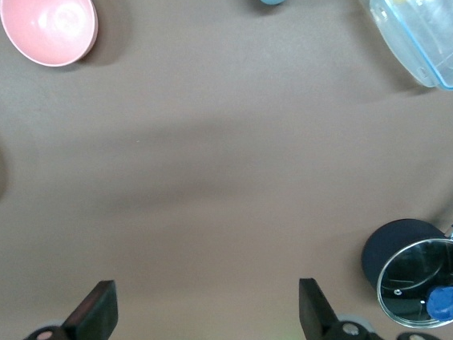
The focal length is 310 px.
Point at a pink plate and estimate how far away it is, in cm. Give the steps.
Location: (48, 16)
Opposite edges: (2, 21), (97, 21)
Apparent size = 97 − 2 = 95 px
True size ≈ 13.7 cm
Depth = focal length × true size / apparent size = 310 × 13.7 / 95 = 44.7 cm
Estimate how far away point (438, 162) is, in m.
0.539
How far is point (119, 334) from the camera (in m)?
0.662
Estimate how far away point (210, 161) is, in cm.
55.1
